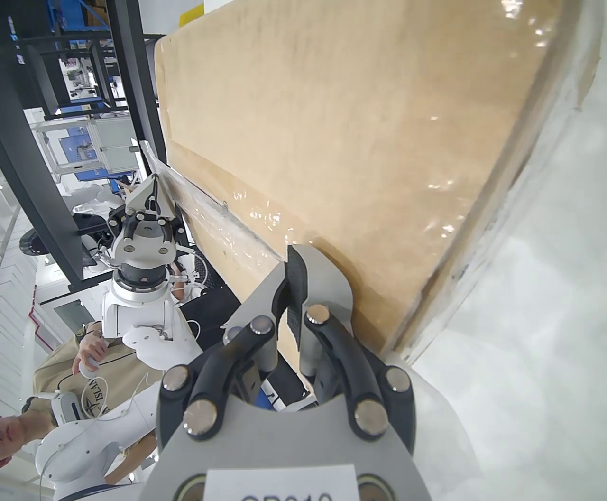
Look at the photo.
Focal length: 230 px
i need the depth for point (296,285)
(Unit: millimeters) 103 mm
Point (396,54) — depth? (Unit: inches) 2.5 in
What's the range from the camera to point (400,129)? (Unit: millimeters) 69 mm
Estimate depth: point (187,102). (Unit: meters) 0.184 m
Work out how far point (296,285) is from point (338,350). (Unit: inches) 1.5 in
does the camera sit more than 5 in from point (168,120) yes
